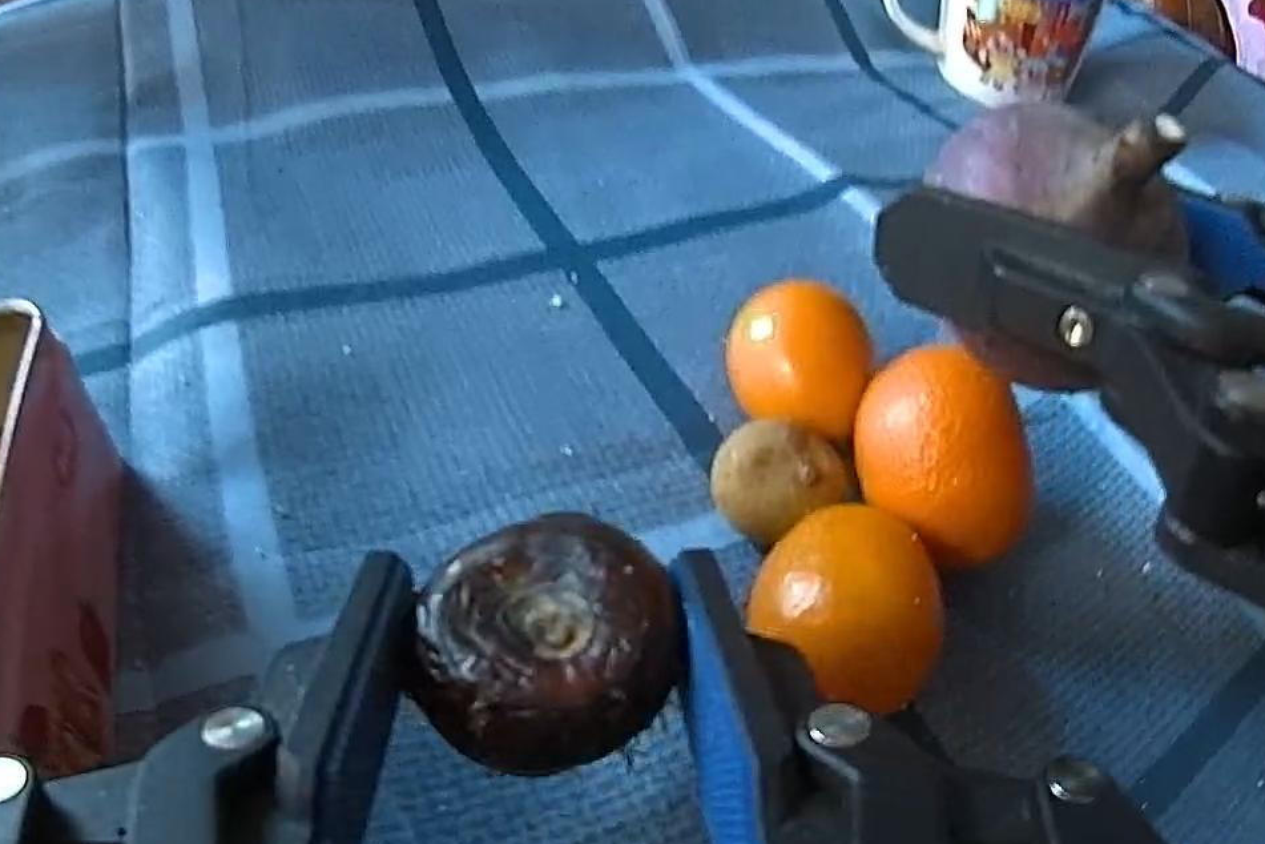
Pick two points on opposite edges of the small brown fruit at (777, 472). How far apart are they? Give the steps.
Actual size ≈ 2.6 cm
Opposite edges: (719, 509), (828, 442)
Apparent size = √((828 - 719)² + (509 - 442)²) = 128 px
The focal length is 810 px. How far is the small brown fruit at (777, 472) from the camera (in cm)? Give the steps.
Distance from the camera = focal length · actual size / apparent size = 810 · 2.6 / 128 = 16.5 cm
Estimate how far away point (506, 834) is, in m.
0.119
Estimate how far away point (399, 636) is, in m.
0.103
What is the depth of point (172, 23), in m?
0.292
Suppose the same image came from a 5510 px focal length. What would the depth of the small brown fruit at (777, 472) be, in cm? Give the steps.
Distance from the camera = focal length · actual size / apparent size = 5510 · 2.6 / 128 = 111.9 cm
